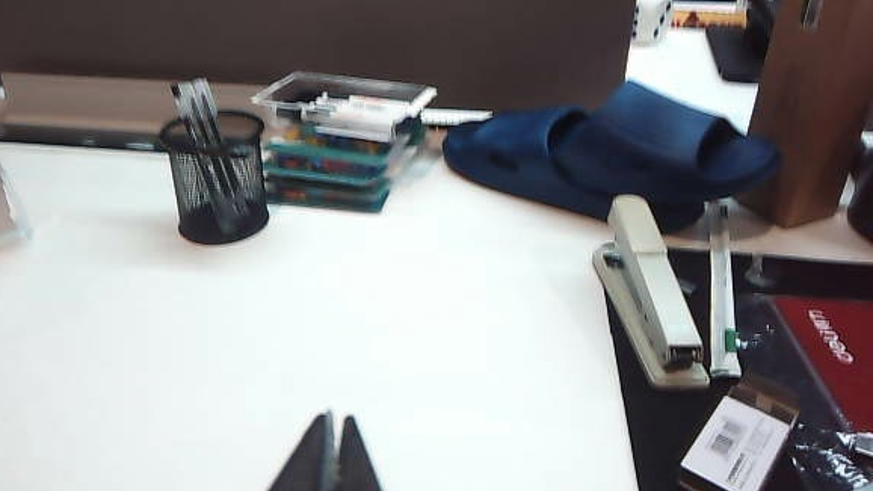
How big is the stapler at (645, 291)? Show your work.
True span ≈ 14.6 cm
Edge pixels: (610, 211), (687, 388)
Span in the image = √((687 - 610)² + (388 - 211)²) = 193 px
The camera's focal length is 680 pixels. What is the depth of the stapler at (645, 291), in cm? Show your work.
Depth = focal length × true span / span in the image = 680 × 14.6 / 193 = 51.4 cm
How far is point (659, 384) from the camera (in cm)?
44.5
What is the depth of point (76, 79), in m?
0.881
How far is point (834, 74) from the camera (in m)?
0.565
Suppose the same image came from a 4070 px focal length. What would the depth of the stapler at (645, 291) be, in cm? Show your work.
Depth = focal length × true span / span in the image = 4070 × 14.6 / 193 = 307.9 cm
